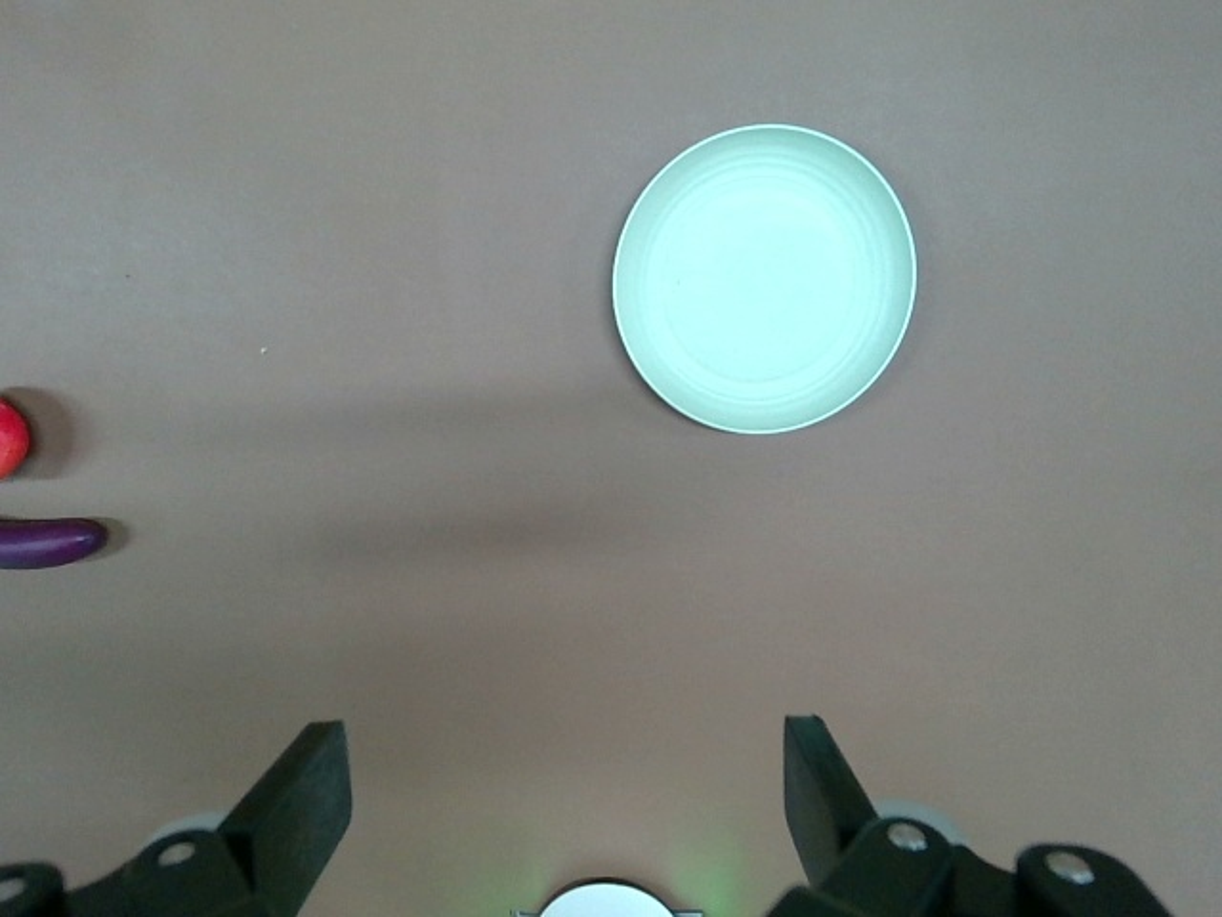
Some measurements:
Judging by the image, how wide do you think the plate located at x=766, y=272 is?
22.5cm
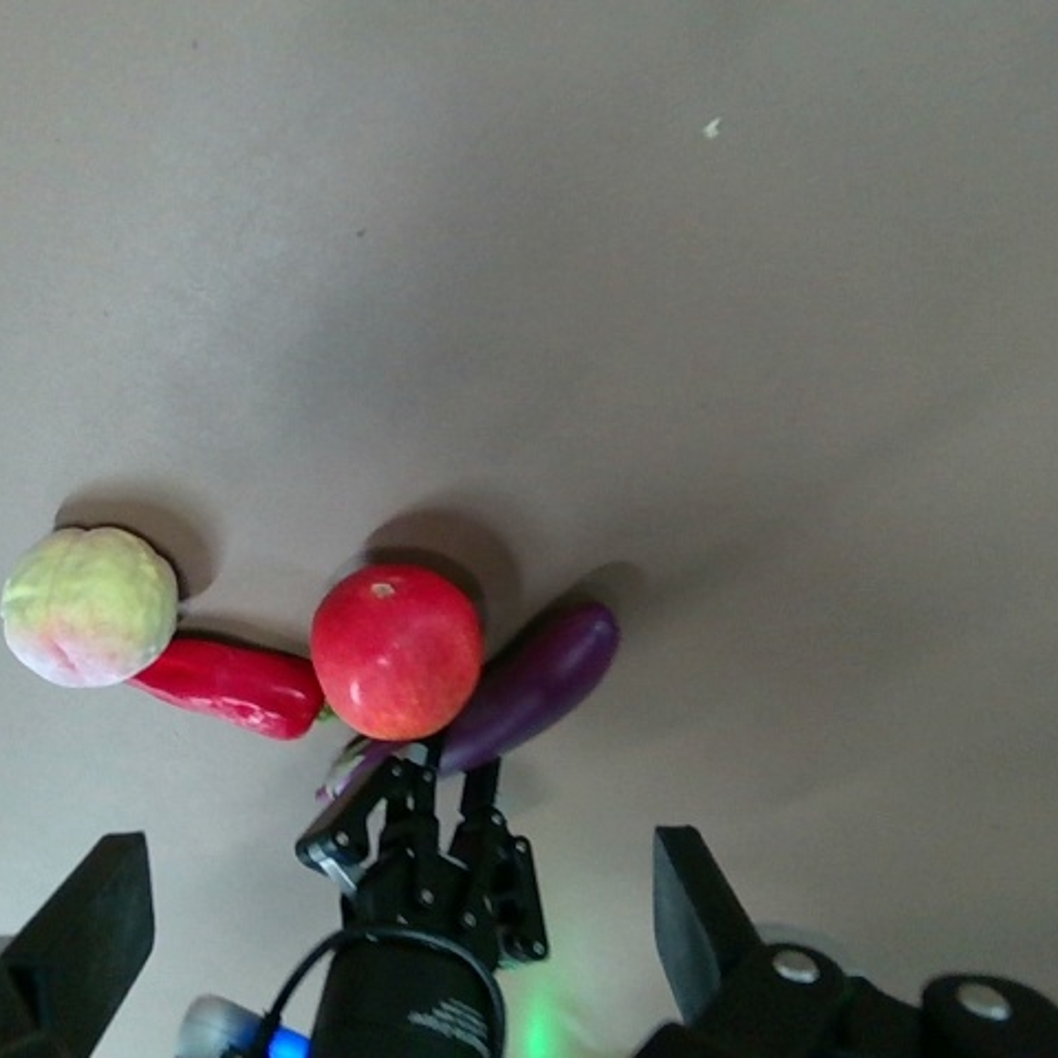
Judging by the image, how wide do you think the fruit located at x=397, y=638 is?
7.2cm
